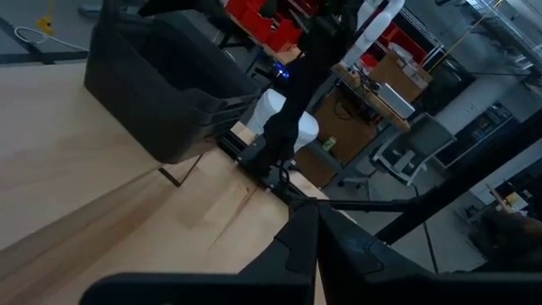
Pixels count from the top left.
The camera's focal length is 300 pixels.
Prompt: Before grasping the black basket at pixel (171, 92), what lateral and vertical alignment move is needed?
Response: Left: 6.1 inches, up: 0.8 inches

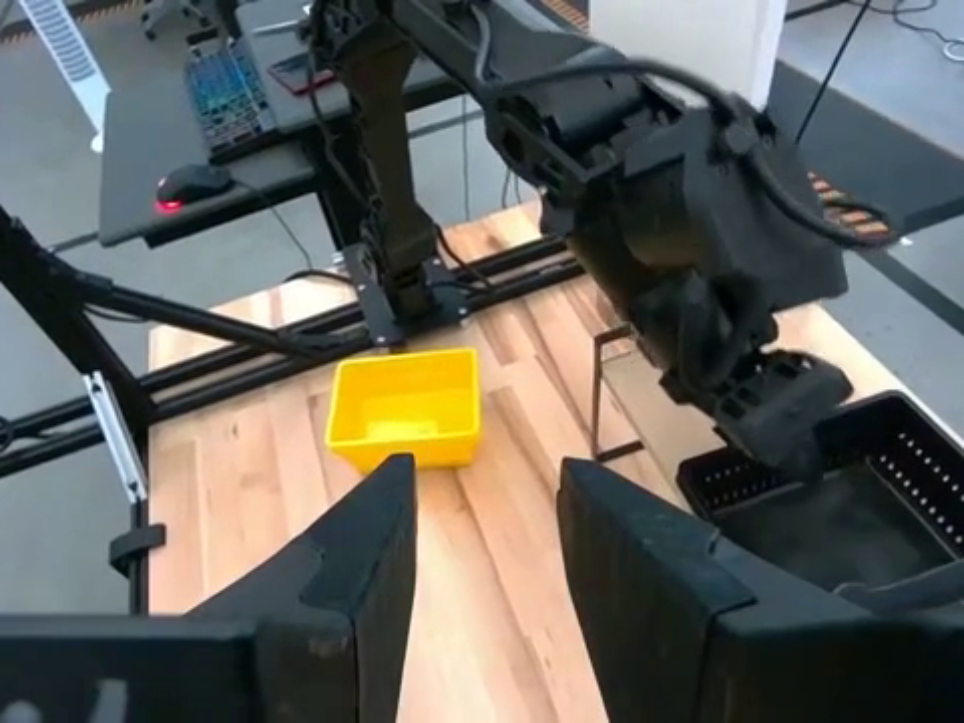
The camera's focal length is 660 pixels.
Prompt: Before grasping the black basket at pixel (904, 511), what lateral and vertical alignment move is needed?
Response: Right: 11.9 inches, down: 7.3 inches

